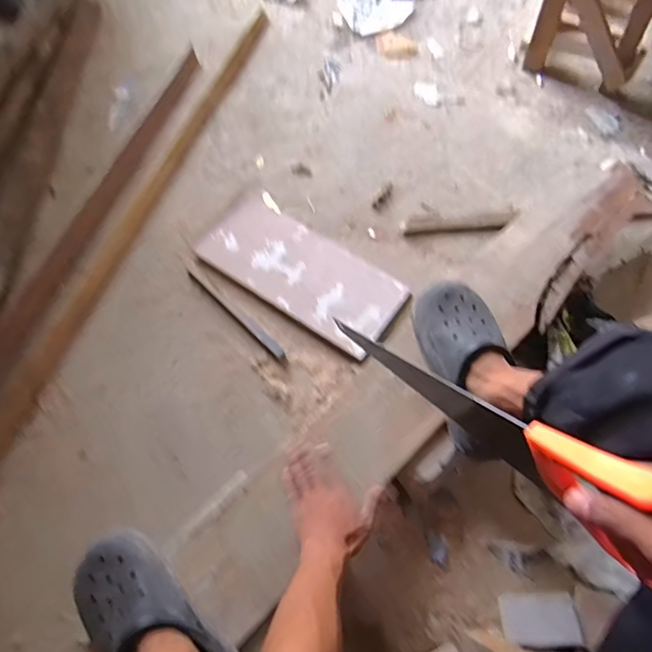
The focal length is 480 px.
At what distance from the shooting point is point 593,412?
1.599 feet

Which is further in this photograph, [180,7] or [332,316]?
[180,7]

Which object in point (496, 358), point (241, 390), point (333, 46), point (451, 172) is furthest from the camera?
point (333, 46)

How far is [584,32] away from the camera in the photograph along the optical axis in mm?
1108

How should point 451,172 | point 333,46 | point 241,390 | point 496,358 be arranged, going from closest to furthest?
point 496,358, point 241,390, point 451,172, point 333,46

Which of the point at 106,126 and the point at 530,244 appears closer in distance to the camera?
the point at 530,244

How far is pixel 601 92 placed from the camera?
1.192 m

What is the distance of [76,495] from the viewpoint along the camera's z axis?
2.417ft

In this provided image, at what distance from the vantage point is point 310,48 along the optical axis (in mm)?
1203

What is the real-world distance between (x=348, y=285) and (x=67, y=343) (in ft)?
1.698

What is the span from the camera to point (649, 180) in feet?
3.384

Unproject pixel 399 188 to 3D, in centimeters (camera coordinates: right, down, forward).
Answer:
(15.2, -28.3, 102.1)

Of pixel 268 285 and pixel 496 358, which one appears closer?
pixel 496 358

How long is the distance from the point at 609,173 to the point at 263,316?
690 millimetres

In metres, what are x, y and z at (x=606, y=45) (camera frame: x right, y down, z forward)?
(0.604, -0.602, 1.090)

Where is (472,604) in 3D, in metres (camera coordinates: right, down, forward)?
(0.210, 0.402, 0.687)

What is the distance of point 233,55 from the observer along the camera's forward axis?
1164mm

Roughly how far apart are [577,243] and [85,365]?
2.915 ft

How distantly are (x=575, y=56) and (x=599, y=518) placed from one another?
1232 millimetres

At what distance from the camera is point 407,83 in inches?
45.54

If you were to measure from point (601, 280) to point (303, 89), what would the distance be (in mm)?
759

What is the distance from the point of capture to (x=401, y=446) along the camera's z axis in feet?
2.294

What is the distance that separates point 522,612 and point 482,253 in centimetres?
56.4
